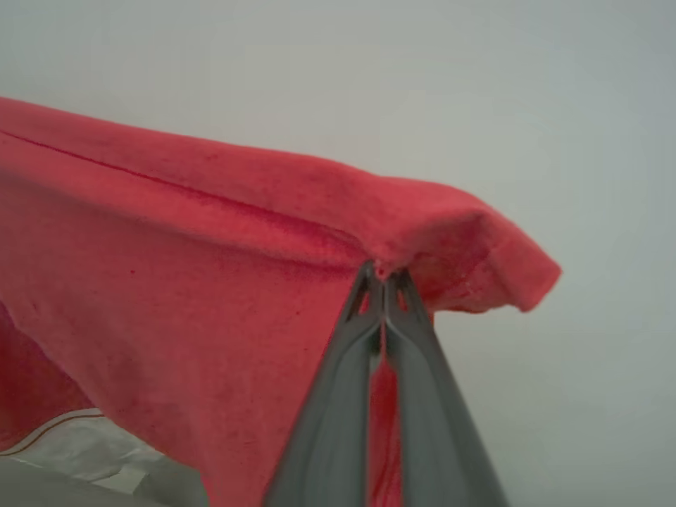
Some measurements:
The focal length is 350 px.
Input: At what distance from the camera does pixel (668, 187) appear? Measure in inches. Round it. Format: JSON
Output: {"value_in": 8}
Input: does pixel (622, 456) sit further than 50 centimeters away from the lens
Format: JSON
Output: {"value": false}
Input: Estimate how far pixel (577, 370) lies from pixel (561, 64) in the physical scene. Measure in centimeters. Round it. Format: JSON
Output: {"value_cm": 25}
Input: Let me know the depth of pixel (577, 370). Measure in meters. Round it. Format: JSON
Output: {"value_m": 0.28}
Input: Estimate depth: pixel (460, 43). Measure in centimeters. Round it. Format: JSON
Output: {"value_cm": 21}
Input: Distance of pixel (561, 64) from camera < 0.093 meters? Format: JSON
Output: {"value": false}
